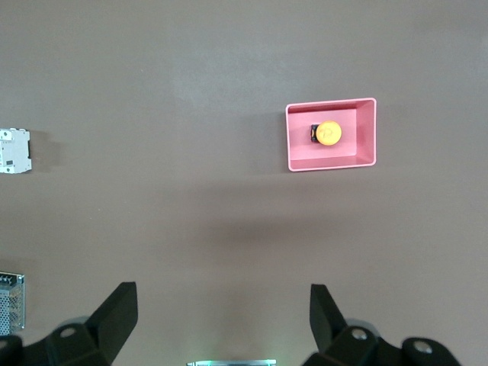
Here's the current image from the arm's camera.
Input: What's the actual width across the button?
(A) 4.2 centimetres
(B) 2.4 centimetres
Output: A
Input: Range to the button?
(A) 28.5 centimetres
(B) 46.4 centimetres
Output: B
